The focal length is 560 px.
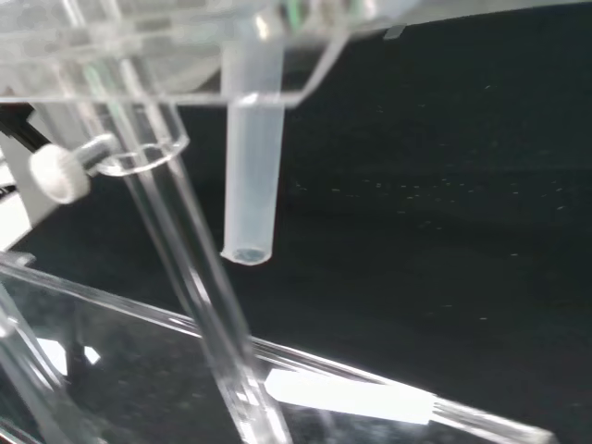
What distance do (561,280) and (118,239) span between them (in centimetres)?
30.8

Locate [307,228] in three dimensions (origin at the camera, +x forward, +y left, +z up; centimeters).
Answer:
(38.4, -0.6, -0.4)

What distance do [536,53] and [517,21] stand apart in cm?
9.6

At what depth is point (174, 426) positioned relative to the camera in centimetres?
27.6

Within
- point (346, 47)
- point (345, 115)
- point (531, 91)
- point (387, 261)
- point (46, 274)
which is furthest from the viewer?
point (346, 47)

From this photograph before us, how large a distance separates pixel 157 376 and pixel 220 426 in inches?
2.19

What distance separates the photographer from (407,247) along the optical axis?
342 millimetres

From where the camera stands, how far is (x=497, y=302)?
28.9cm

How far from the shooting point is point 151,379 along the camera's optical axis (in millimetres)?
305

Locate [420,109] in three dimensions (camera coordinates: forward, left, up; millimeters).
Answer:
(494, -106, 99)

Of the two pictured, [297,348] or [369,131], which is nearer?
[297,348]

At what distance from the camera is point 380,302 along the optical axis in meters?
0.31

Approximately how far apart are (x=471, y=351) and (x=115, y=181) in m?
0.37

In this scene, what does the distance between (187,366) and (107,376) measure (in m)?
0.05

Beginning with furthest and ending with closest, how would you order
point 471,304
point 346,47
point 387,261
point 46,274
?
point 346,47 > point 46,274 > point 387,261 > point 471,304

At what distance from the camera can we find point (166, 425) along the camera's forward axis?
278 mm

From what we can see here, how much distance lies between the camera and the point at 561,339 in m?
0.26

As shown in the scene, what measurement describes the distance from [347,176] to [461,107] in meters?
0.13

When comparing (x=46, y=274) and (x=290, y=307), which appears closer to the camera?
(x=290, y=307)

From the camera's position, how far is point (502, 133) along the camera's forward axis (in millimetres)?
426

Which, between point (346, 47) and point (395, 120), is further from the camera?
point (346, 47)

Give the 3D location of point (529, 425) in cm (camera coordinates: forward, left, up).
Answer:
(23.0, -9.3, -8.2)

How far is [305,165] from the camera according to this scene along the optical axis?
1.515 feet
